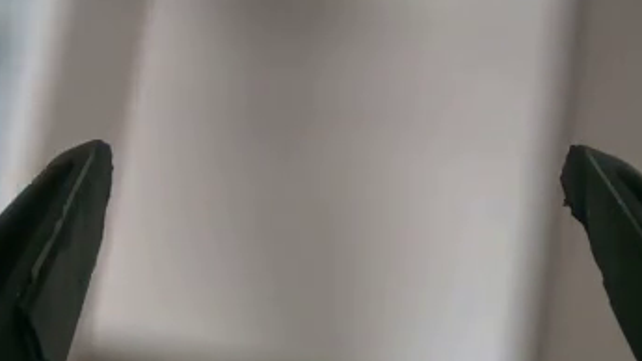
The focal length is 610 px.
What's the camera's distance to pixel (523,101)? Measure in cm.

46.5 centimetres

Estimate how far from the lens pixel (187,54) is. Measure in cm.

46.4 centimetres

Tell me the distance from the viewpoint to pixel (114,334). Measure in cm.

45.3 centimetres

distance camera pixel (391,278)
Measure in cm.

45.8 centimetres

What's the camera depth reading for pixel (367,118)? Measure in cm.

46.7 centimetres

